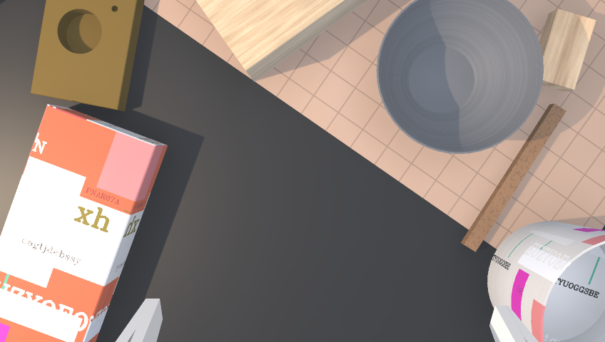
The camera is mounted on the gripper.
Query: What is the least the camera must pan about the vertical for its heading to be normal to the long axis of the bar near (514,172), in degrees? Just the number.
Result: 58
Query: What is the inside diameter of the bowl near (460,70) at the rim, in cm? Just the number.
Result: 10
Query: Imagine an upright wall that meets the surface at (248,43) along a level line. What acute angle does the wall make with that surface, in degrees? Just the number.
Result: 90
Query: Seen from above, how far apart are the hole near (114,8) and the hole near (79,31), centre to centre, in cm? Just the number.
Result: 3
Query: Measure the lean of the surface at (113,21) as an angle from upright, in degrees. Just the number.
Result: 90
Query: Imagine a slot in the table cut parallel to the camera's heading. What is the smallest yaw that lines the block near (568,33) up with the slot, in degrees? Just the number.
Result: 13
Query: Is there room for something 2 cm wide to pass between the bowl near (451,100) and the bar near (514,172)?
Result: Yes.
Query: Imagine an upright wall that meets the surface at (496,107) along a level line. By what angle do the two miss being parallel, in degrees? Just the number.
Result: 38
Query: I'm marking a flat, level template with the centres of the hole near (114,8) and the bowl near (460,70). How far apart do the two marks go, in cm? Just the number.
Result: 23
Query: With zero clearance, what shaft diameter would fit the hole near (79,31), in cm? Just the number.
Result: 3
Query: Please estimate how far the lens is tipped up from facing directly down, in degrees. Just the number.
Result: 2
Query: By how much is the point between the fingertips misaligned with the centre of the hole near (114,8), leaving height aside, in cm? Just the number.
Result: 20
